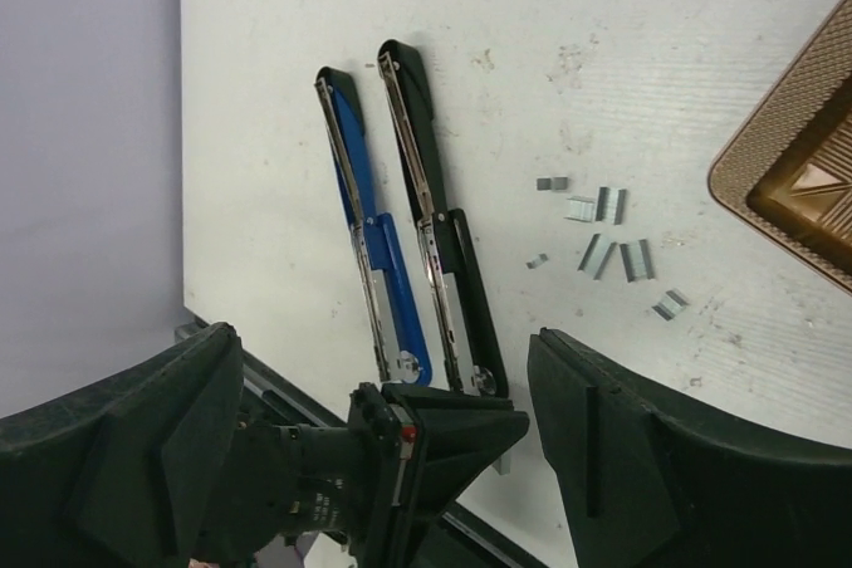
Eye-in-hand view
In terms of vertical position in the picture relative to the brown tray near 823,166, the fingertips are further down.
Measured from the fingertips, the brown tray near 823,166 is 232 millimeters away.
